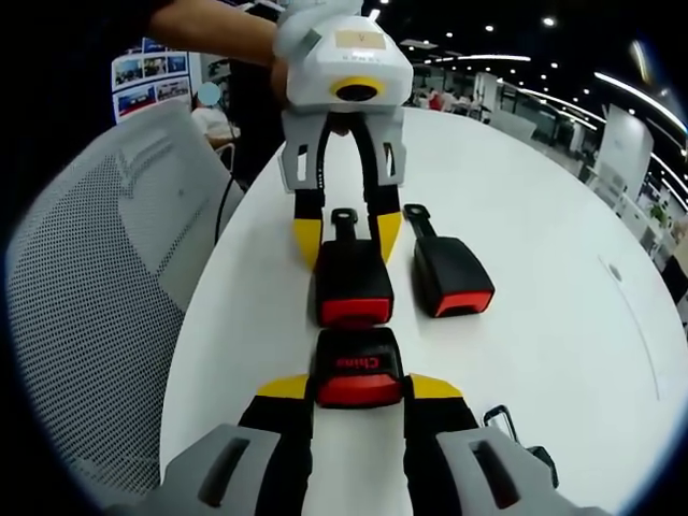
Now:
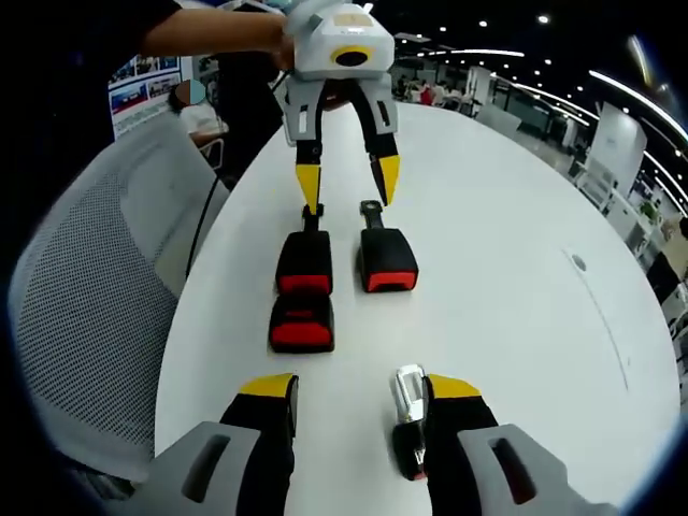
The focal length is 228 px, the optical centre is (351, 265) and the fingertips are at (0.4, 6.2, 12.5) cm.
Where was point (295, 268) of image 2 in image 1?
[337, 289]
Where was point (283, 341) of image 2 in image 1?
[343, 400]
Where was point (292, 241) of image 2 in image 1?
[328, 254]
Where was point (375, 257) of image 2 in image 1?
[443, 274]
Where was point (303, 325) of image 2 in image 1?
[369, 378]
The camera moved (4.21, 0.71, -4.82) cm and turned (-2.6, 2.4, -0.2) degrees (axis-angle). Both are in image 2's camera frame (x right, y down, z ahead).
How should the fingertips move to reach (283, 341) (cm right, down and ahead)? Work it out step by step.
Match in image 1: (343, 400)
Lens distortion: too large to triangulate
Depth by eye ≈ 16.8 cm
Right of the camera ≈ -5.4 cm
Down from the camera ≈ 6.0 cm
From the fingertips = (right, down, depth) - fingertips = (-5.4, 6.0, 16.8) - (0.4, 6.2, 12.5) = (-5.8, -0.2, 4.3) cm
Between the fingers? no
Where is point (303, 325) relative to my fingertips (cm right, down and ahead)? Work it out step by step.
Match in image 1: (369, 378)
Lens distortion: small
With the camera's turn undone = (369, 378) rotated by (2.6, -2.4, 0.2) degrees = (359, 365)
Shift in x = 359 - 303 = 56 px
Pixels from centre = 359 - 351 = 8 px
Depth = (focal length · move right - pixels from centre · move ahead) / shift = (228 · 4.21 - 8 · (-4.82)) / 56 = (959.88 - (-38.56)) / 56 = 998.44 / 56 = 17.8 cm
Right of the camera ≈ -3.9 cm
Down from the camera ≈ 4.9 cm
From the fingertips = (right, down, depth) - fingertips = (-3.9, 4.9, 17.8) - (0.4, 6.2, 12.5) = (-4.3, -1.3, 5.3) cm
Between the fingers? no
